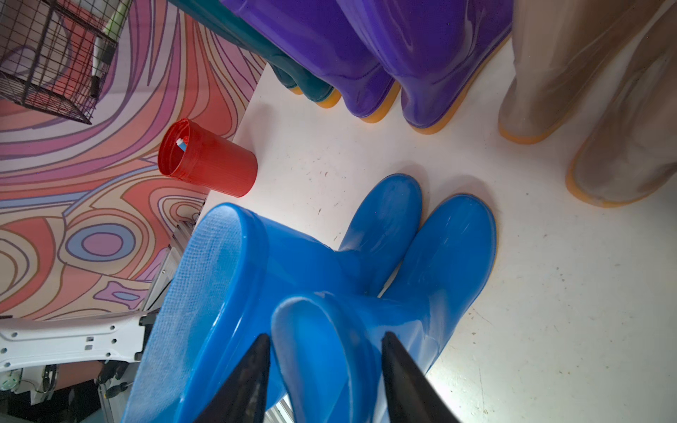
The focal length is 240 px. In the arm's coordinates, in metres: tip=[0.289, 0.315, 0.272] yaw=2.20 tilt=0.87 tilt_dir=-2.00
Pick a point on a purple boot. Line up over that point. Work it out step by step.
Purple boot: at (306, 27)
Where the gripper would land: (425, 301)
Offset right in the image ≈ -0.054 m
Offset up in the image ≈ 0.241 m
Image right, in the arm's axes = (cos(yaw), sin(yaw)) = (cos(2.20), sin(2.20)) = (-0.589, 0.808)
Image up, in the arm's axes = (-sin(yaw), cos(yaw)) = (-0.808, -0.589)
Move = offset right × image right + offset up × image up = -0.054 × (-0.589, 0.808) + 0.241 × (-0.808, -0.589) = (-0.163, -0.186) m
Target = tip + move = (0.289, 0.315) + (-0.163, -0.186) = (0.126, 0.129) m
Length of the move = √((-0.163)² + (-0.186)²) = 0.247 m
Lined up before moving (within 0.02 m)? 0.247 ≥ 0.02, so no
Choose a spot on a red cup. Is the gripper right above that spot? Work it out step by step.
Red cup: at (215, 163)
Where the gripper would land: (425, 301)
Offset right in the image ≈ -0.337 m
Offset up in the image ≈ 0.220 m
Image right, in the arm's axes = (cos(yaw), sin(yaw)) = (cos(2.20), sin(2.20)) = (-0.589, 0.808)
Image up, in the arm's axes = (-sin(yaw), cos(yaw)) = (-0.808, -0.589)
Move = offset right × image right + offset up × image up = -0.337 × (-0.589, 0.808) + 0.220 × (-0.808, -0.589) = (0.021, -0.402) m
Target = tip + move = (0.289, 0.315) + (0.021, -0.402) = (0.310, -0.087) m
Length of the move = √(0.021² + (-0.402)²) = 0.403 m
Lined up (within 0.02 m)? 0.403 ≥ 0.02, so no
